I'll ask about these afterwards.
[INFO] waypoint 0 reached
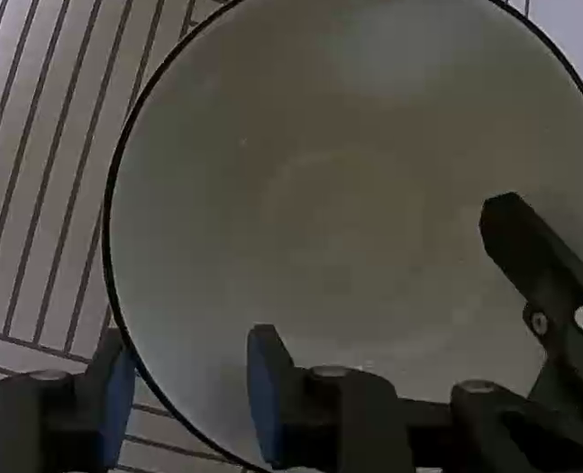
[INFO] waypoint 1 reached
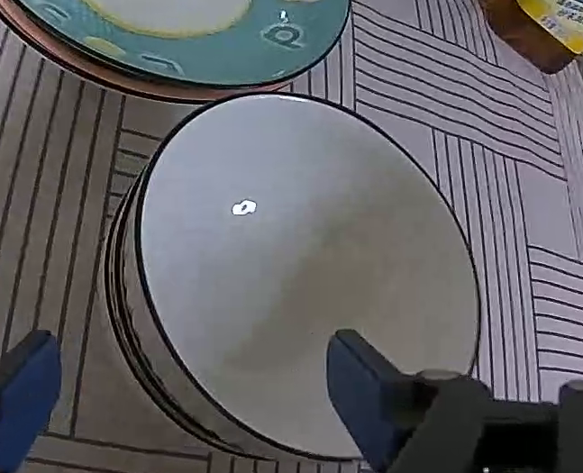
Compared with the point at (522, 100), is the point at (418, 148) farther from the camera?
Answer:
Nope.
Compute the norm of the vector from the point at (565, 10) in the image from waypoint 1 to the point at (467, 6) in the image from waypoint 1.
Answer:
Around 3.0 in.
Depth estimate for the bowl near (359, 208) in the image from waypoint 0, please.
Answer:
Around 7.3 in.
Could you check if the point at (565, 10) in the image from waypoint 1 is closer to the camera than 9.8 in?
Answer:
Nope.
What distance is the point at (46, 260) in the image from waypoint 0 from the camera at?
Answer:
Around 7.8 in.
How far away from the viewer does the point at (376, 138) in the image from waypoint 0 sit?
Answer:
Around 7.1 in.
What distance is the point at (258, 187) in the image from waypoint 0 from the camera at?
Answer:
Around 6.9 in.
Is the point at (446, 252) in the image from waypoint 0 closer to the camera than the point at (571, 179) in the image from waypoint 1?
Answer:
Yep.
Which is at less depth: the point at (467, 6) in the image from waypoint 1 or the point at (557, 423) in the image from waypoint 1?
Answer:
The point at (557, 423) in the image from waypoint 1.
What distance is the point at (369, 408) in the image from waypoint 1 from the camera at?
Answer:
Around 4.5 in.
